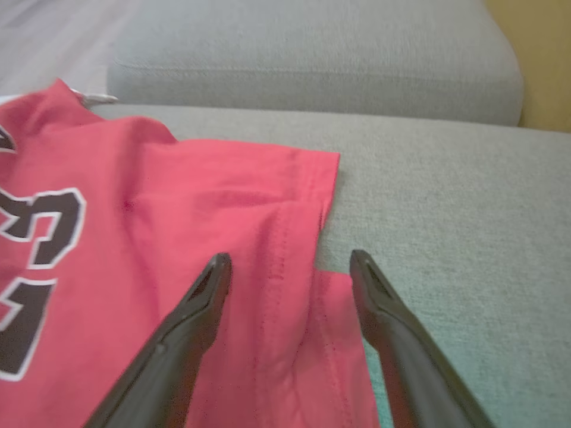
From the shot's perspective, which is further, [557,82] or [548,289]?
[557,82]

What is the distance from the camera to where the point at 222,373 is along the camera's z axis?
94 millimetres

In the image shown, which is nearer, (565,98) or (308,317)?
(308,317)

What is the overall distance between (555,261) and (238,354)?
0.556 feet

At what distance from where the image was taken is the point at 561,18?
0.351m

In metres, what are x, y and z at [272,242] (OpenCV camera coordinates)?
(-0.006, 0.012, 0.119)

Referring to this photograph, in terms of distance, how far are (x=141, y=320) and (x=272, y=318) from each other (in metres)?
0.049

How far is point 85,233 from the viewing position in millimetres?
135

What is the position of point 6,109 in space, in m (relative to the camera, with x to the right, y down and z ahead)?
(-0.177, -0.067, 0.184)

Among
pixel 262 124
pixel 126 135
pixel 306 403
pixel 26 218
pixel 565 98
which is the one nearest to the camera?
pixel 306 403

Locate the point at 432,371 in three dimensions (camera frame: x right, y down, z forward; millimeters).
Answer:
(32, 34, 60)

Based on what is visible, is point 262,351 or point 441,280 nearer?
point 262,351

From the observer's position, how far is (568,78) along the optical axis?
341 millimetres

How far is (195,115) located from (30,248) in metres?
0.153

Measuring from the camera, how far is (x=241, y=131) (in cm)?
22.4

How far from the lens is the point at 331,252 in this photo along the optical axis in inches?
5.87

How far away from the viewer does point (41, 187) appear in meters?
0.160

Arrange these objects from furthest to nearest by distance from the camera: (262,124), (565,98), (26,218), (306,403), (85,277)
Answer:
(565,98), (262,124), (26,218), (85,277), (306,403)

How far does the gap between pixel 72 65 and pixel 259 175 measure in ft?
3.948

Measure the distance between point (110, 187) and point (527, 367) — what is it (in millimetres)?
208

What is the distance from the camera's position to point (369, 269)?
0.093 metres

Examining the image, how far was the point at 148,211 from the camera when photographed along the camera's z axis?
140mm

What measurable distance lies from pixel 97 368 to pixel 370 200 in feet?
0.501
